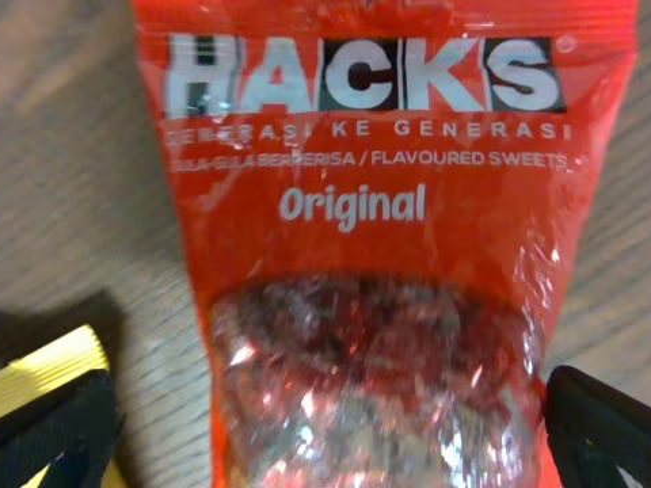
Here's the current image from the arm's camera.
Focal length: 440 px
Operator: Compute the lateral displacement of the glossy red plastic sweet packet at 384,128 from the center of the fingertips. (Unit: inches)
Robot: Right by 0.5 in.
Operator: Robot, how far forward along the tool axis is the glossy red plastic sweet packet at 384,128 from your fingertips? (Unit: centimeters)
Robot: 1.9 cm.
